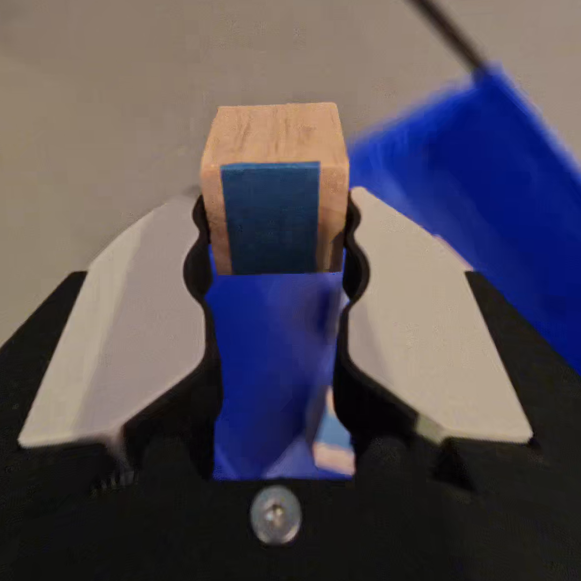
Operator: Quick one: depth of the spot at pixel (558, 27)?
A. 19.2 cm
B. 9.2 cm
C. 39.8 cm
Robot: C. 39.8 cm
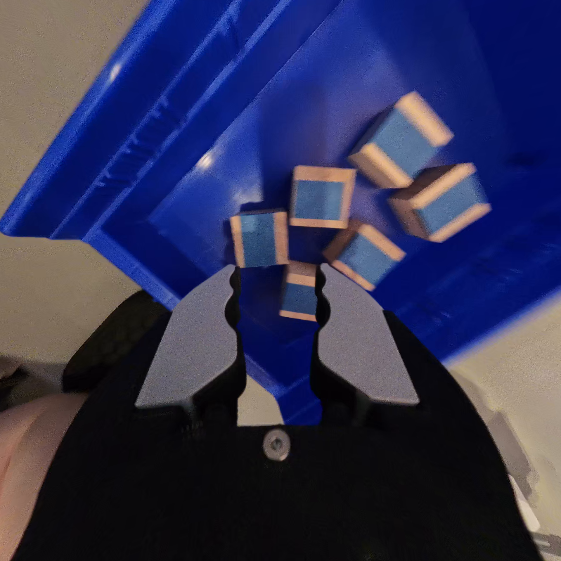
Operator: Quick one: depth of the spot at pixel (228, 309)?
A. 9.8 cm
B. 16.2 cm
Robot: A. 9.8 cm
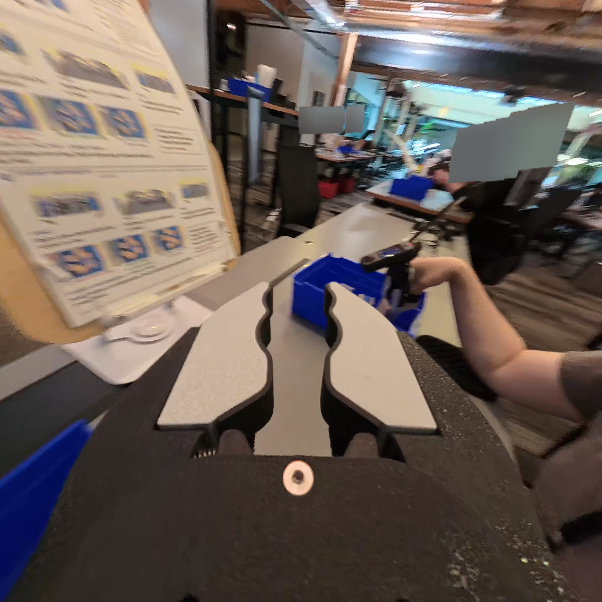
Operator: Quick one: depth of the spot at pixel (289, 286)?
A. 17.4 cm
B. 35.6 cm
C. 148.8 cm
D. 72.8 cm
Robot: D. 72.8 cm
